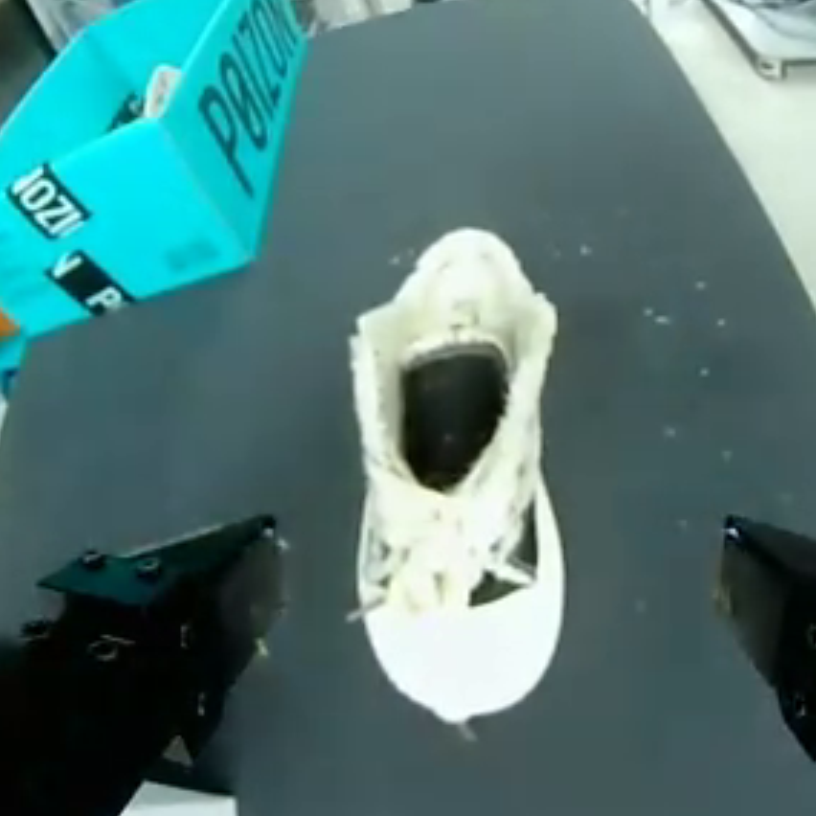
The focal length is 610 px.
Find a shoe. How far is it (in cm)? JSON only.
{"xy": [458, 530], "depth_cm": 23.4}
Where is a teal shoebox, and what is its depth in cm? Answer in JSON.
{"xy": [119, 188], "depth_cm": 37.8}
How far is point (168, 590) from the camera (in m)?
0.068
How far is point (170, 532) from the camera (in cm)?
33.7
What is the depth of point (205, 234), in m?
0.430
